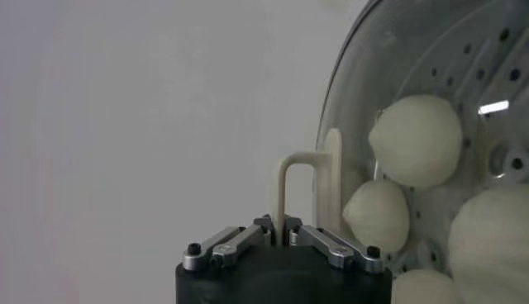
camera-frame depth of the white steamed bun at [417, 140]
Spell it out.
Nineteen centimetres

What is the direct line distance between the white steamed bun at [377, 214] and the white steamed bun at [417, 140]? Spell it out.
Eight centimetres

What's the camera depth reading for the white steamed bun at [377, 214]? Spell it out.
Twenty-four centimetres

